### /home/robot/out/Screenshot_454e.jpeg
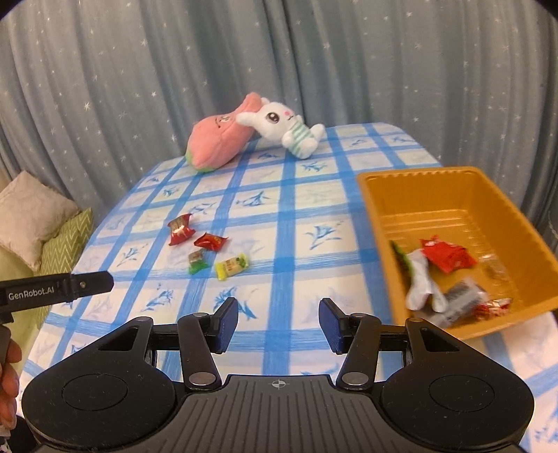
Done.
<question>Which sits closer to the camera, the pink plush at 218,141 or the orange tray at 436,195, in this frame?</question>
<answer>The orange tray is closer to the camera.</answer>
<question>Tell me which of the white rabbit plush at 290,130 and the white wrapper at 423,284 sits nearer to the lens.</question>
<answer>The nearer one is the white wrapper.</answer>
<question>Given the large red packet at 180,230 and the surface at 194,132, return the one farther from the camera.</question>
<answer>The surface at 194,132 is further away.</answer>
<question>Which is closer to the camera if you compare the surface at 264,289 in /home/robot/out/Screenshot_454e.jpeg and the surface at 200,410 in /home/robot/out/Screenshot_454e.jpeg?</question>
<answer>The surface at 200,410 in /home/robot/out/Screenshot_454e.jpeg is nearer.</answer>
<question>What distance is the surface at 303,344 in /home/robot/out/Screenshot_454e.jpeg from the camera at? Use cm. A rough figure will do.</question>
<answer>Estimated at 25 centimeters.</answer>
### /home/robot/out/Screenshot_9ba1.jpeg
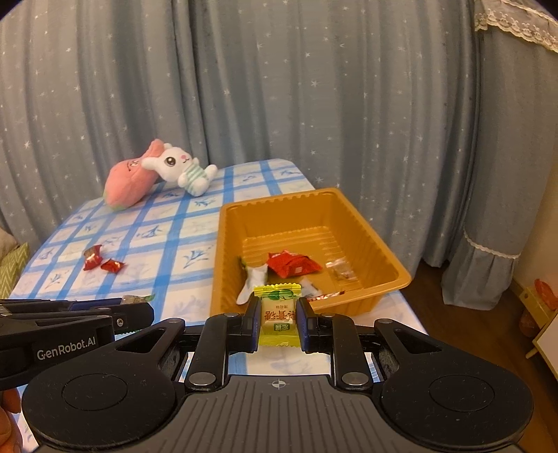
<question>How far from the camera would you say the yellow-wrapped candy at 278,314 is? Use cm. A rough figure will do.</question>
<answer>Estimated at 13 centimeters.</answer>
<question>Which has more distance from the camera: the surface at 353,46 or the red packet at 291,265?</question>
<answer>The farther one is the surface at 353,46.</answer>
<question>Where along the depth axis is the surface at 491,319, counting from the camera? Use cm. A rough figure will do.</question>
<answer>Looks like 100 centimeters.</answer>
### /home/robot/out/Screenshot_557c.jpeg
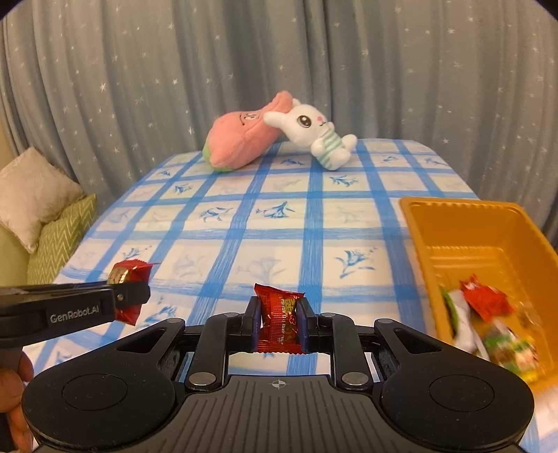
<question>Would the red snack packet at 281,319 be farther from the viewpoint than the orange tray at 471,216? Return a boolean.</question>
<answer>false</answer>
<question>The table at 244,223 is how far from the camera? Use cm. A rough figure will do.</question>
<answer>I'd say 41 centimeters.</answer>
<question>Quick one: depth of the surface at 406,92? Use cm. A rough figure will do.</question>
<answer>Its depth is about 62 centimeters.</answer>
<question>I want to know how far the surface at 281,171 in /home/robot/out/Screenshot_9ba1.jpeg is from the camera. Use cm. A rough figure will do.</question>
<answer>Somewhere near 76 centimeters.</answer>
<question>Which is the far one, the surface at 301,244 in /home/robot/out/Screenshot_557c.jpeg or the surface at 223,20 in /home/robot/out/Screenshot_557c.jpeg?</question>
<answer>The more distant is the surface at 223,20 in /home/robot/out/Screenshot_557c.jpeg.</answer>
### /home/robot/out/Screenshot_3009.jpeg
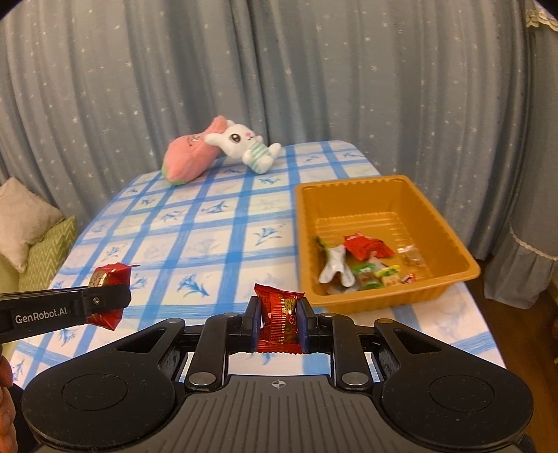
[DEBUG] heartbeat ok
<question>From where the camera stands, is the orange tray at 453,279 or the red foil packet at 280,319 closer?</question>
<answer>The closer one is the red foil packet.</answer>
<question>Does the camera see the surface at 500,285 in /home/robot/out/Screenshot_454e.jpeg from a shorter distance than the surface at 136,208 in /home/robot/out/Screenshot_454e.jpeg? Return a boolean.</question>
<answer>true</answer>
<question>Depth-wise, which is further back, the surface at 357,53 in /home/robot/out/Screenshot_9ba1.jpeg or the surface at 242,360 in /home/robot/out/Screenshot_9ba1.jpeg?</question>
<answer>the surface at 357,53 in /home/robot/out/Screenshot_9ba1.jpeg</answer>
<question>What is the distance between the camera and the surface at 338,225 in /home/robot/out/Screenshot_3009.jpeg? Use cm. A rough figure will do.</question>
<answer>It's about 45 centimeters away.</answer>
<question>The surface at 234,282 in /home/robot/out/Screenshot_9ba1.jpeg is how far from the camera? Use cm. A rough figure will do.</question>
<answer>I'd estimate 33 centimeters.</answer>
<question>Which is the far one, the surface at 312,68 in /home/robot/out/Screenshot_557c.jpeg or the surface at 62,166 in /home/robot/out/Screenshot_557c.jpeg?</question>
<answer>That's the surface at 62,166 in /home/robot/out/Screenshot_557c.jpeg.</answer>
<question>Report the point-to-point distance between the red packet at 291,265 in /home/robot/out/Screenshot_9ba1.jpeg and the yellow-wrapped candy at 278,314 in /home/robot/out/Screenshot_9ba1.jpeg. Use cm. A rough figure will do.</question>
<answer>Straight line: 22 centimeters.</answer>
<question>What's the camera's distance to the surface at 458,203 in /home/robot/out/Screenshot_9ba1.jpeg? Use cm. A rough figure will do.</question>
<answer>Around 111 centimeters.</answer>
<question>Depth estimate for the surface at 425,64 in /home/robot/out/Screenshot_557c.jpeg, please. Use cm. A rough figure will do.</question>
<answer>Estimated at 55 centimeters.</answer>
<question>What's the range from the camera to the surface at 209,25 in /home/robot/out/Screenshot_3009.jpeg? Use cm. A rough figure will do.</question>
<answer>That's 58 centimeters.</answer>
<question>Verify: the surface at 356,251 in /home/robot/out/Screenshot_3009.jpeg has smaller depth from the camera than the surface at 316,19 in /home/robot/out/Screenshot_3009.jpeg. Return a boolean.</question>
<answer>true</answer>
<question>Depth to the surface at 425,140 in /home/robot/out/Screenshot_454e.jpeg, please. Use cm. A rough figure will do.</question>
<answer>76 centimeters, roughly.</answer>
